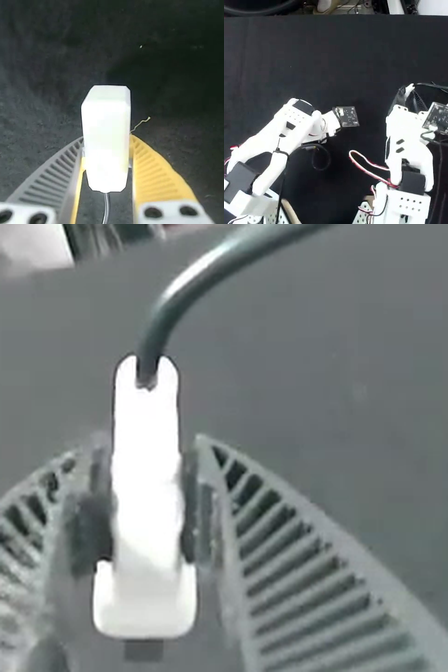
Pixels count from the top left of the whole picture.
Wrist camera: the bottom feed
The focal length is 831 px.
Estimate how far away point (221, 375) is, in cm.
36.9
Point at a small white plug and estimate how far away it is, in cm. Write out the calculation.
Position in the image: (148, 542)
Edge pixels: (145, 388), (145, 640)
Span in pixels = 640 - 388 = 252 px
True span: about 4.1 cm
Depth = focal length * true span / span in pixels = 831 * 4.1 / 252 = 13.5 cm
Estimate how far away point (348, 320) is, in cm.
38.3
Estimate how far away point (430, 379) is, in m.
0.34
